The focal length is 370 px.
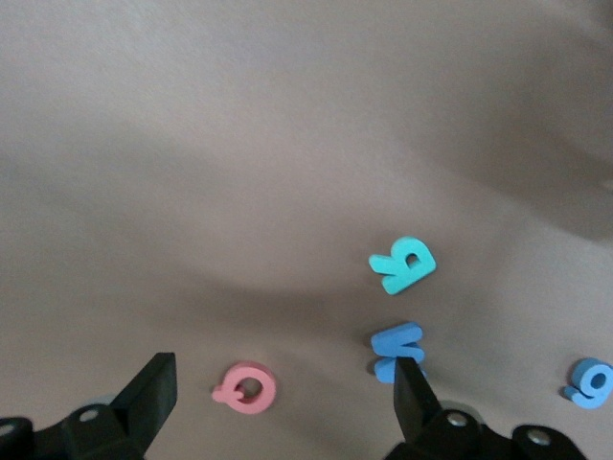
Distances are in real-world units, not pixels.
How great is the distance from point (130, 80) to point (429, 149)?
170 mm

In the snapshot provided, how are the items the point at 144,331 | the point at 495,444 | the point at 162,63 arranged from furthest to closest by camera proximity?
the point at 144,331, the point at 162,63, the point at 495,444

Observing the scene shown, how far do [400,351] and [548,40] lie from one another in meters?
0.199

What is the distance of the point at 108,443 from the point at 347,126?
17.8 centimetres

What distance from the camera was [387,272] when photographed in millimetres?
220

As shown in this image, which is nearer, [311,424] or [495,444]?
[495,444]

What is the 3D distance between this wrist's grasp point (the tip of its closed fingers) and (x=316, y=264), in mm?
76

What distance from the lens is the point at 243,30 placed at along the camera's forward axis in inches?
7.77

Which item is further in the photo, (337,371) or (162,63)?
(337,371)

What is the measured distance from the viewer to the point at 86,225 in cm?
21.1

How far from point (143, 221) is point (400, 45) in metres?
0.175

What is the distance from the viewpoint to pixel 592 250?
0.764 ft

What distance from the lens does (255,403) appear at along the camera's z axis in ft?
0.763

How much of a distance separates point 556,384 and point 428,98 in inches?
8.24

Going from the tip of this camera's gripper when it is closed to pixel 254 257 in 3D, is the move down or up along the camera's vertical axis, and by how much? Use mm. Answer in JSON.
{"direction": "up", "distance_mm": 48}

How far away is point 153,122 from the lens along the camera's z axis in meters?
0.203

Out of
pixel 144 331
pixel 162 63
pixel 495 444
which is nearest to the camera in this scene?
pixel 495 444

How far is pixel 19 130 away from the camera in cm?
20.0

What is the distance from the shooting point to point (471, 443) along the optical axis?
95 millimetres

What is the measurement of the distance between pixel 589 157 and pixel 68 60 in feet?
0.988

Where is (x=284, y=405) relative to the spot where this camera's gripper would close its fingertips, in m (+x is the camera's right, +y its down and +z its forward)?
(-0.006, 0.049, 0.076)

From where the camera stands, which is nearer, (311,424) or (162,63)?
(162,63)

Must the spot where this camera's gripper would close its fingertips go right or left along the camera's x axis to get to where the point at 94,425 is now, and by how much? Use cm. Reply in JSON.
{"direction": "left", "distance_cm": 4.8}

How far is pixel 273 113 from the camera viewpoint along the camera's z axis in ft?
0.676

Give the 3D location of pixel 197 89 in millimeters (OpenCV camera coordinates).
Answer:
(-61, -79, 201)

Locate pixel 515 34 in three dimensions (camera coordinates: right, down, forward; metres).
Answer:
(0.115, -0.112, 0.206)

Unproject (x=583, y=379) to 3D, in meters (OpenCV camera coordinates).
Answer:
(0.180, 0.095, 0.242)
